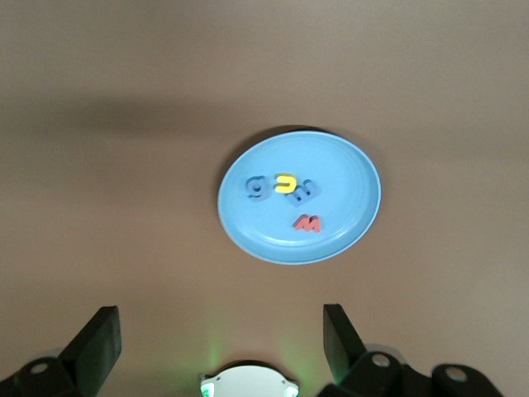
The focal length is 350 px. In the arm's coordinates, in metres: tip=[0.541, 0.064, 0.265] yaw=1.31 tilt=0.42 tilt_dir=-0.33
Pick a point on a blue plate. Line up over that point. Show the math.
Blue plate: at (300, 195)
Going straight down, the gripper lands at: (239, 117)
Offset right in the image ≈ 0.073 m
Offset up in the image ≈ -0.099 m
Image right, in the arm's axes = (cos(yaw), sin(yaw)) = (cos(1.31), sin(1.31)) = (0.258, 0.966)
Image up, in the arm's axes = (-sin(yaw), cos(yaw)) = (-0.966, 0.258)
Move = offset right · image right + offset up · image up = 0.073 · (0.258, 0.966) + (-0.099) · (-0.966, 0.258) = (0.114, 0.045) m
Target = tip + move = (0.541, 0.064) + (0.114, 0.045) = (0.655, 0.109) m
Distance to move = √(0.114² + 0.045²) = 0.123 m
Lined up already (within 0.02 m)? 0.123 ≥ 0.02, so no
